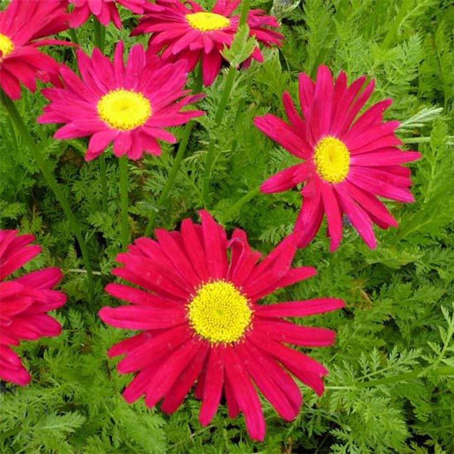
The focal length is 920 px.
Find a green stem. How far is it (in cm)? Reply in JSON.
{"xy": [176, 162], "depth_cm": 30.9}
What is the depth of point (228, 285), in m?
0.276
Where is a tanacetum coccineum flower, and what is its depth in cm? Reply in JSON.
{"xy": [215, 323], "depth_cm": 26.8}
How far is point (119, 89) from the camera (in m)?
0.300
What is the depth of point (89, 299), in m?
0.348
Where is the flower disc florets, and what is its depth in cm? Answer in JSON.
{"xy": [219, 312], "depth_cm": 27.0}
